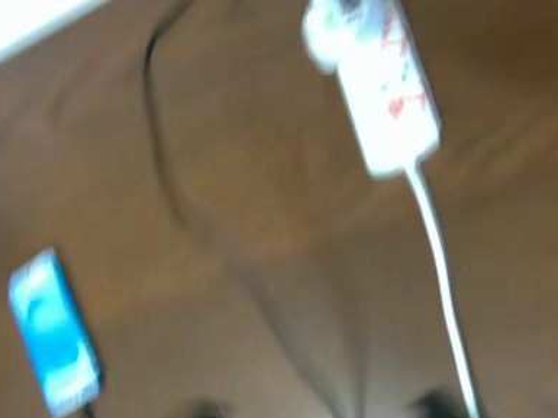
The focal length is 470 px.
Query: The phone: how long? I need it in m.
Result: about 0.174 m
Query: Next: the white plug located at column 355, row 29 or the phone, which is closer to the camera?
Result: the white plug
